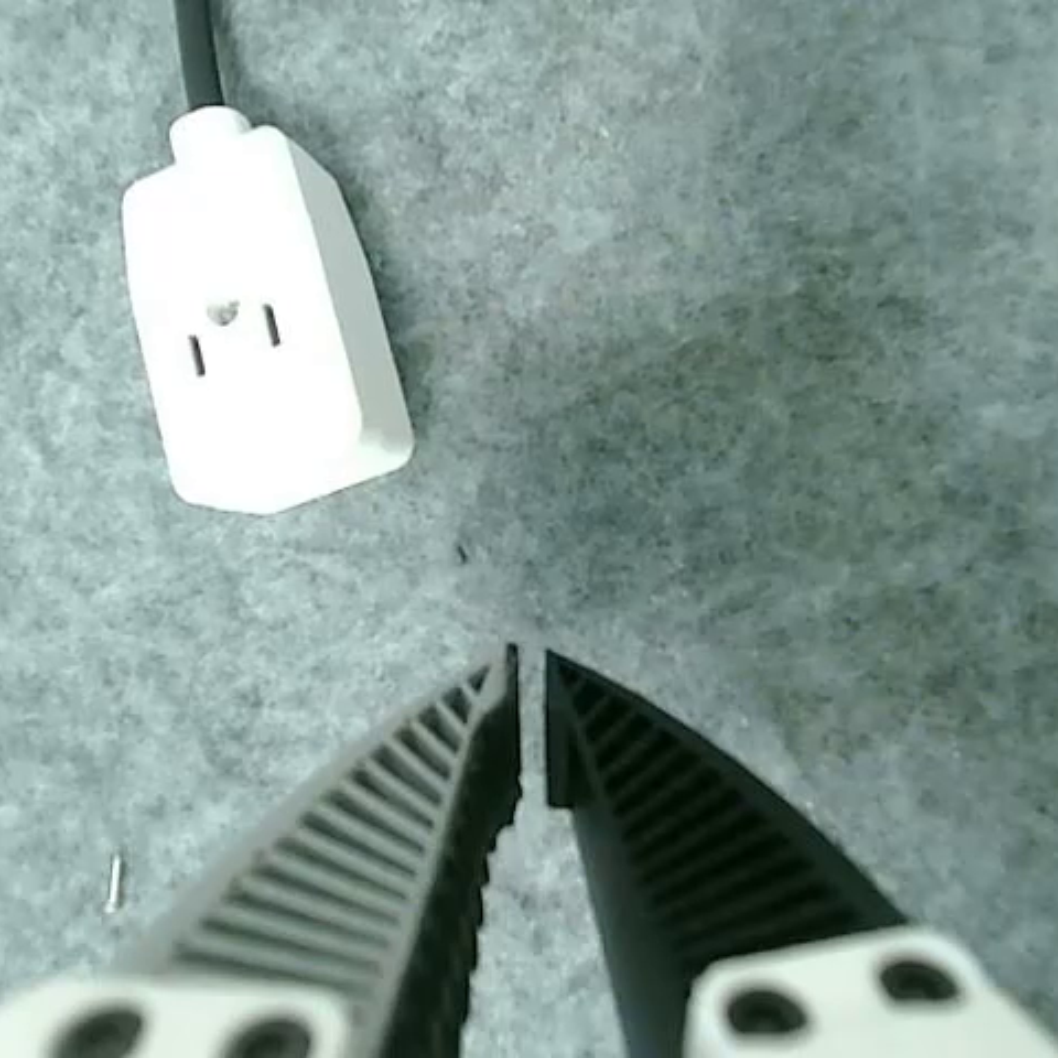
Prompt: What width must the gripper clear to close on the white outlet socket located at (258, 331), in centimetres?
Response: approximately 3.2 cm

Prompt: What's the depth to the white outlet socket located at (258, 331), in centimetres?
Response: approximately 13.3 cm

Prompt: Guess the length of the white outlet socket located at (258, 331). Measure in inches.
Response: approximately 2.3 in

